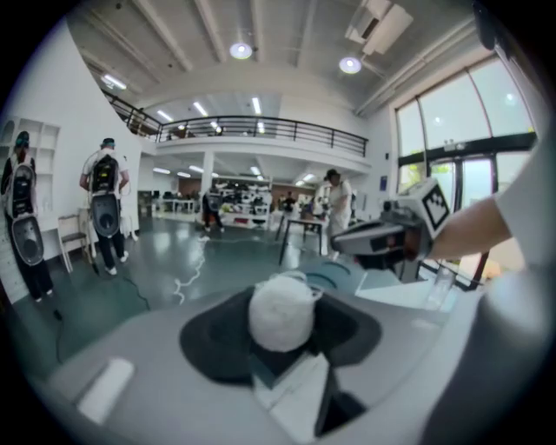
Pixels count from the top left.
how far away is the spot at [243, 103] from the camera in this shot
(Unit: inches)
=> approx. 194.5 inches
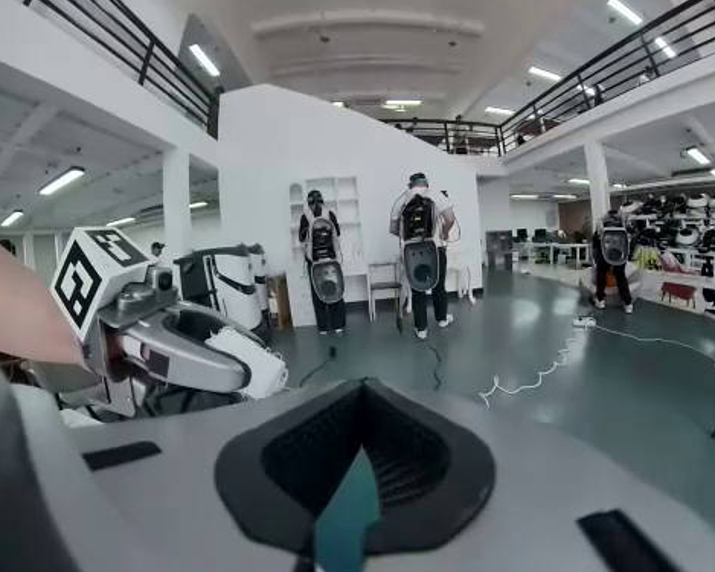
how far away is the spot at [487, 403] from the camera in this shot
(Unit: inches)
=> approx. 45.8 inches
